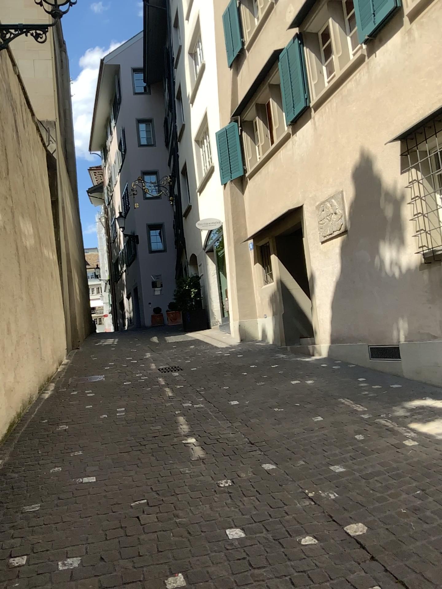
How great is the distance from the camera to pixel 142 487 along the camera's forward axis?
3361mm

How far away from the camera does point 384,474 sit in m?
3.37

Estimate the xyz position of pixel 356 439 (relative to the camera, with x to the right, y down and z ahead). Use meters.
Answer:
(1.11, 1.21, 4.05)

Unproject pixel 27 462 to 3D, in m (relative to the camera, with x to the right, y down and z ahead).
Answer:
(-1.55, 1.35, 3.92)

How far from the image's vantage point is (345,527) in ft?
8.98

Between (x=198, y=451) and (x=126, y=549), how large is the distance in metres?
1.45

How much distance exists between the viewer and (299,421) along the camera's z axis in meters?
4.64

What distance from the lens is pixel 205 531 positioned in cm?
276

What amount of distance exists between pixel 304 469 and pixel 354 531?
2.88 feet

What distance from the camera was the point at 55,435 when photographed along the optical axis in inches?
179

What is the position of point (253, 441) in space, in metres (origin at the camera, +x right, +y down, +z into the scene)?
(0.27, 1.27, 4.19)

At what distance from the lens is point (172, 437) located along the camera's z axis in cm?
439

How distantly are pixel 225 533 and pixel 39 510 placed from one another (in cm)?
123

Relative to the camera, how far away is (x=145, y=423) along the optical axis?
482 centimetres

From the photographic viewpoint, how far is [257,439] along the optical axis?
4234 millimetres
